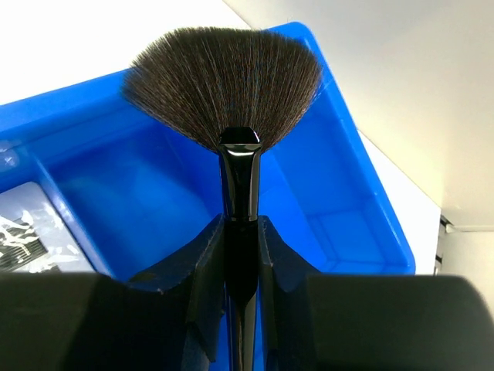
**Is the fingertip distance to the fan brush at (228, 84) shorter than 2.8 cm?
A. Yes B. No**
B

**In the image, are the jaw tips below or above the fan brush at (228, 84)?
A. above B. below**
B

